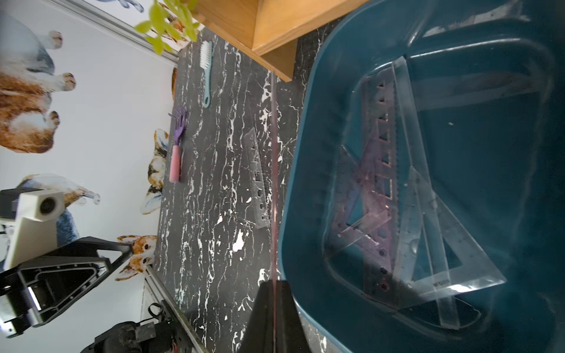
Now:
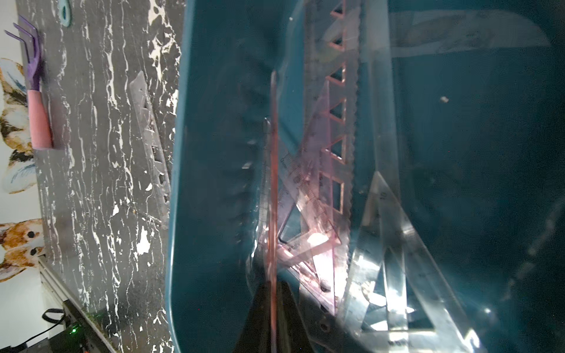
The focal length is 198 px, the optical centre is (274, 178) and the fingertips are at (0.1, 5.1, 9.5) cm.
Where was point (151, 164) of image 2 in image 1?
[253, 183]
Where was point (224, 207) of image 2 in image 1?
[313, 195]
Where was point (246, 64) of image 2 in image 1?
[328, 114]
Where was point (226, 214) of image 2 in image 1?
[314, 200]
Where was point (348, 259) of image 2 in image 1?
[398, 229]
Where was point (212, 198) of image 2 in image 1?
[307, 187]
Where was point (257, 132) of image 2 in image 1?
[331, 153]
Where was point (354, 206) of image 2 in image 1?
[400, 193]
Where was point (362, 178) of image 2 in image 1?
[403, 175]
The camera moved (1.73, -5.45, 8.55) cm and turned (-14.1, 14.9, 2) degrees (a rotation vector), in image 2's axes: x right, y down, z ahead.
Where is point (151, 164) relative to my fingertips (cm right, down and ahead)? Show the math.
In image 1: (253, 183)
Lens distortion: small
With the camera's turn undone = (253, 183) rotated by (14.1, -14.9, -2) degrees = (196, 134)
Shift in x = 196 - 151 = 45 px
Pixels from centre = 196 - 274 = -78 px
Depth = (focal length * move right - pixels from centre * move ahead) / shift = (198 * 1.73 - (-78) * 8.55) / 45 = (342.54 - (-666.9)) / 45 = 1009.44 / 45 = 22.4 cm
Right of the camera = (x - centre x) * depth / focal length = (151 - 274) * 22.4 / 198 = -13.9 cm
Down from the camera = (y - centre y) * depth / focal length = (164 - 178) * 22.4 / 198 = -1.6 cm
From the fingertips = (right, down, depth) - fingertips = (-13.9, -1.6, 22.4) - (0.1, 5.1, 9.5) = (-14.0, -6.7, 12.9) cm
Between the fingers? no
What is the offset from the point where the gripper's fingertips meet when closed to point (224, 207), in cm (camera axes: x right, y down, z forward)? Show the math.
In image 1: (313, 195)
Lens distortion: small
With the camera's turn undone = (313, 195) rotated by (14.1, -14.9, -2) degrees = (261, 145)
Shift in y = 145 - 207 = -62 px
Pixels from centre = 145 - 178 = -33 px
Depth = (focal length * move down - pixels from centre * move ahead) / shift = (198 * (-5.45) - (-33) * 8.55) / (-62) = (-1079.1 - (-282.15)) / (-62) = -796.95 / (-62) = 12.9 cm
Right of the camera = (x - centre x) * depth / focal length = (224 - 274) * 12.9 / 198 = -3.3 cm
Down from the camera = (y - centre y) * depth / focal length = (207 - 178) * 12.9 / 198 = 1.9 cm
From the fingertips = (right, down, depth) - fingertips = (-3.3, 1.9, 12.9) - (0.1, 5.1, 9.5) = (-3.4, -3.2, 3.4) cm
Between the fingers? no
